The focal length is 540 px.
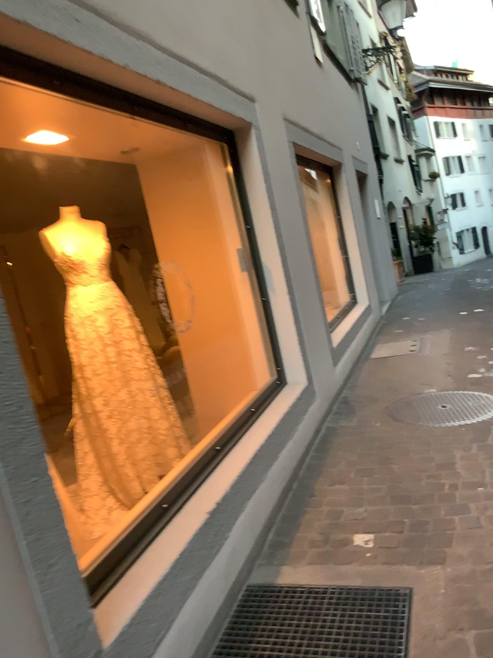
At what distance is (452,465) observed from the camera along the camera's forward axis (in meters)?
2.79

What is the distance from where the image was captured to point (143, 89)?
7.31ft

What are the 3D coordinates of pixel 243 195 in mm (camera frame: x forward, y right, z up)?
(3520, -9, 818)

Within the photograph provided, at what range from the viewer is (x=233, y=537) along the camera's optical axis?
222 centimetres

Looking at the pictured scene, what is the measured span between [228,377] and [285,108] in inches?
85.5

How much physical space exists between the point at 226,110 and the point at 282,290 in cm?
116

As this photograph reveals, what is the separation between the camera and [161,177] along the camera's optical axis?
3.61m

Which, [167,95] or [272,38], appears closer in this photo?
[167,95]

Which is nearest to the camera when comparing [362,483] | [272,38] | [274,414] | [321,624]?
[321,624]

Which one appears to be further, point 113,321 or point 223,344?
point 223,344

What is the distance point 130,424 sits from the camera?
319cm

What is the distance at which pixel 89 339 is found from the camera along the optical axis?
316 cm

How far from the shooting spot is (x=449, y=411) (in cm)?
353

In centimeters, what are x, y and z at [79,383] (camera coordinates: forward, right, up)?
(320, -98, -36)

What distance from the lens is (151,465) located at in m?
3.20

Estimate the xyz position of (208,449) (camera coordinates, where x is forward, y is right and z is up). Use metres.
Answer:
(2.67, -0.18, -0.63)

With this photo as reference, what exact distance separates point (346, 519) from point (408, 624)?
73 cm

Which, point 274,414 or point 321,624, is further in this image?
point 274,414

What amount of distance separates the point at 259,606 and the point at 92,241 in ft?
7.01

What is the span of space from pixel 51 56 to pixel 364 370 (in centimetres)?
388

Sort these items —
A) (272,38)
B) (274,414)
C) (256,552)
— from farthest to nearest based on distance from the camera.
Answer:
(272,38) > (274,414) > (256,552)

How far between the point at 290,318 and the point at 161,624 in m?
2.22

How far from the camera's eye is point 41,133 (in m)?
2.46
